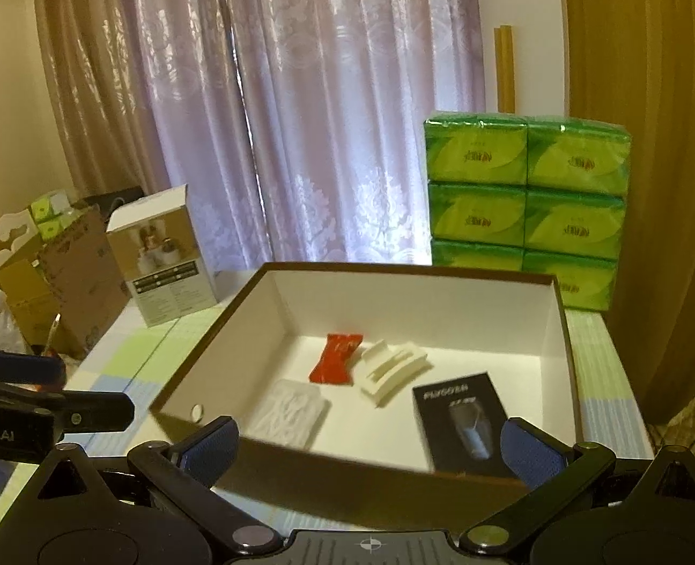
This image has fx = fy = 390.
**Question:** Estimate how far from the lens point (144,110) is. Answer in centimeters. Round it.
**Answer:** 132

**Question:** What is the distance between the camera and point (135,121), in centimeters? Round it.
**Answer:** 133

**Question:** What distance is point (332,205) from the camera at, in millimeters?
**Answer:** 1499

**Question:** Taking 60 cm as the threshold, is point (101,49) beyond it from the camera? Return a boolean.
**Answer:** True

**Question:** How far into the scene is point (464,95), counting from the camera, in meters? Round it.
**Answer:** 1.16

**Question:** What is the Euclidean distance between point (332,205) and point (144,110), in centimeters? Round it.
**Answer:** 85

